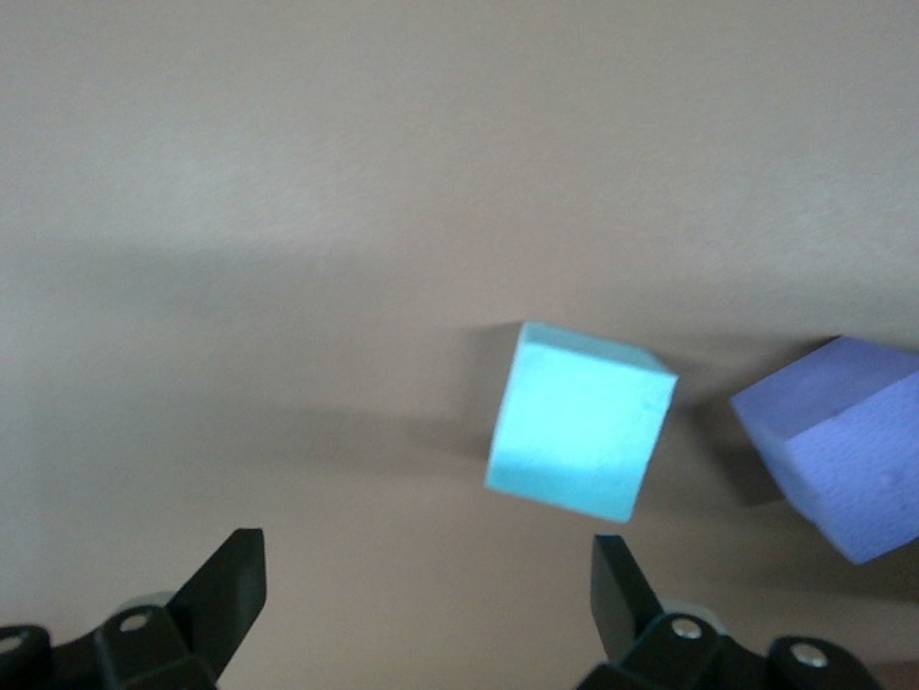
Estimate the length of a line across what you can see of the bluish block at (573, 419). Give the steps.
True span ≈ 5.9 cm
Opposite edges: (503, 402), (655, 441)
Apparent span = √((655 - 503)² + (441 - 402)²) = 157 px
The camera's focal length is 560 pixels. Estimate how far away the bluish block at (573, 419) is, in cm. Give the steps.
Distance from the camera = focal length × true span / apparent span = 560 × 5.9 / 157 = 21.0 cm
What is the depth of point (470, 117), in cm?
25.2
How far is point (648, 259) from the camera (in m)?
0.254
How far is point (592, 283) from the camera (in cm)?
25.9
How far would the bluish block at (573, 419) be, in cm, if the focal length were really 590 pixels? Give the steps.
Distance from the camera = focal length × true span / apparent span = 590 × 5.9 / 157 = 22.2 cm
